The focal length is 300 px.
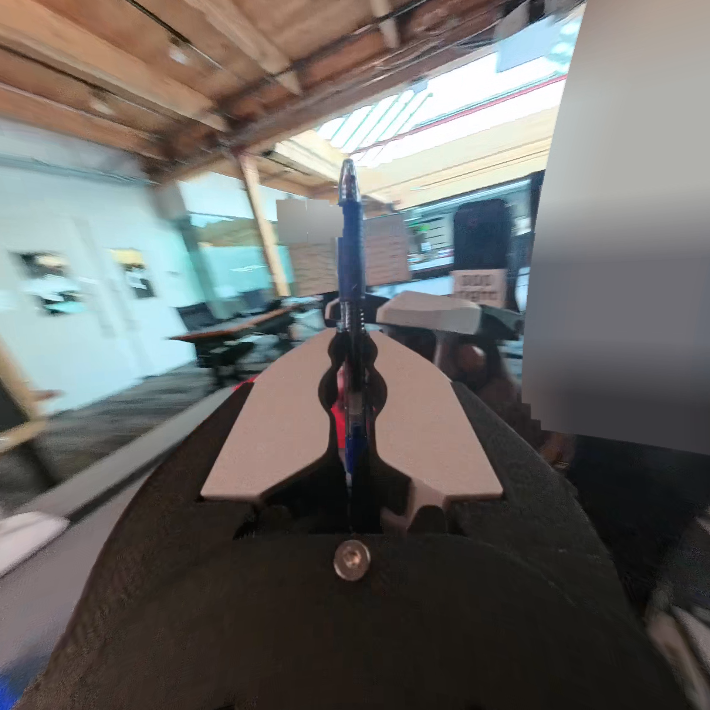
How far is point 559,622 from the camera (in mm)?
43

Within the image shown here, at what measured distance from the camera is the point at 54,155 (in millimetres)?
3854

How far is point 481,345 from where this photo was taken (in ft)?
0.521

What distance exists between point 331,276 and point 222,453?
64.16 inches

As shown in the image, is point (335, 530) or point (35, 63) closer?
point (335, 530)

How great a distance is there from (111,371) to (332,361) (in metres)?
5.484

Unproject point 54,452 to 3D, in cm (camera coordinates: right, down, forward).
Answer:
(-267.9, 87.3, 266.0)

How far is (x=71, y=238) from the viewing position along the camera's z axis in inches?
158.69

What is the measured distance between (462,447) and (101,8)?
4.420 meters

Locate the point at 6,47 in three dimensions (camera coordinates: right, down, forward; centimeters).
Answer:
(-315.7, -278.2, 269.5)

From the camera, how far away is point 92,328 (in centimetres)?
414.3

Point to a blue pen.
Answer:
(350, 246)

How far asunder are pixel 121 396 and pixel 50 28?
3.696 m

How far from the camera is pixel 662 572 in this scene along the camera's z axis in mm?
211

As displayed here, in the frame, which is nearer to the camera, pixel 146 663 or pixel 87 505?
pixel 146 663

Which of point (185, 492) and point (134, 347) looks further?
point (134, 347)

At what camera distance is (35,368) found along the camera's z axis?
3.601 m

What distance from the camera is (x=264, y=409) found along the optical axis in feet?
0.279
